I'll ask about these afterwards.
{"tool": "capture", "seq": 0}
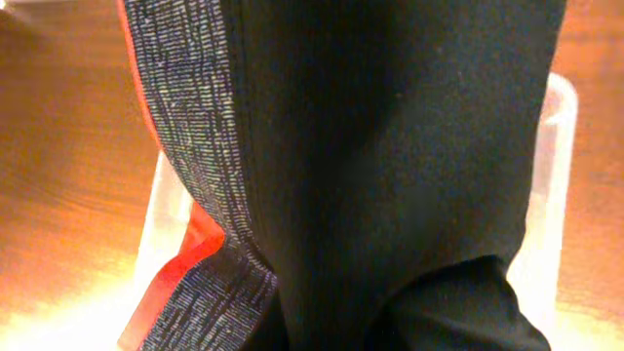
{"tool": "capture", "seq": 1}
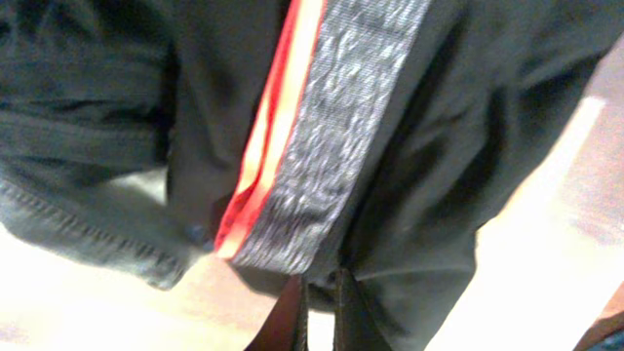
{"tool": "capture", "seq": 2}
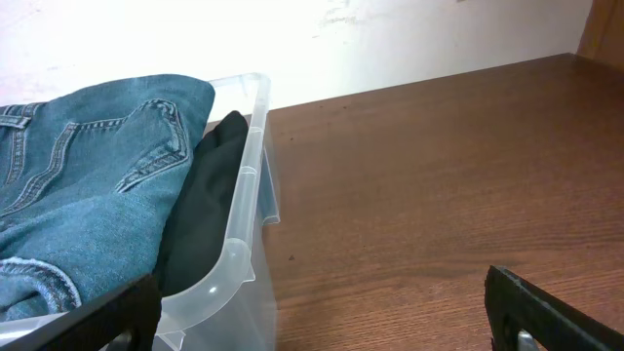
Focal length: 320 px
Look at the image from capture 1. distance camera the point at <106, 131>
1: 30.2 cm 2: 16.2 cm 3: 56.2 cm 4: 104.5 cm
2
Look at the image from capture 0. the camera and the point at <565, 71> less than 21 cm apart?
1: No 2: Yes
1
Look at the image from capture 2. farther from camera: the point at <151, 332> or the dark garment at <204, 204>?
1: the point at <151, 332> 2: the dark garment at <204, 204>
2
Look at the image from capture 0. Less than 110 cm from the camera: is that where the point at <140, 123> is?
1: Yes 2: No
1
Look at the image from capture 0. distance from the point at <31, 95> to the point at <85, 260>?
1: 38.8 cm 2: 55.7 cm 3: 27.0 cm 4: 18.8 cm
1
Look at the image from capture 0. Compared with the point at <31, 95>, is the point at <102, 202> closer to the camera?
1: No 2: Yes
2
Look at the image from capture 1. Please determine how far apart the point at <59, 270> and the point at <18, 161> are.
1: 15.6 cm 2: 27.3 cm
1
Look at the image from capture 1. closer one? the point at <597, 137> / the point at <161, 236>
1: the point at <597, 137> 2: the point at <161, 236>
2
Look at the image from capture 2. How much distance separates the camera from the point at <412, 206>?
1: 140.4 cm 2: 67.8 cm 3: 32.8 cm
3
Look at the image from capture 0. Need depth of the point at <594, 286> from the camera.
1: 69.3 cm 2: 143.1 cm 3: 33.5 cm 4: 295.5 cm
3
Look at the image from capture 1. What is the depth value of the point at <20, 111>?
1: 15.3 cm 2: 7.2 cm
1
